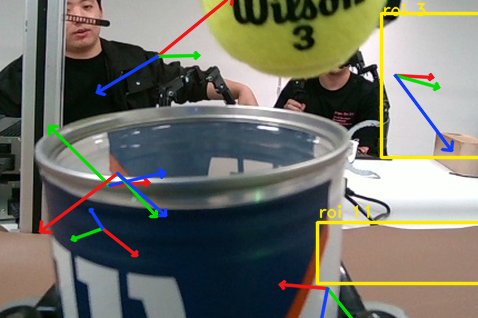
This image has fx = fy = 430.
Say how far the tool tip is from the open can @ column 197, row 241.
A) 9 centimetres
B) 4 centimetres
A
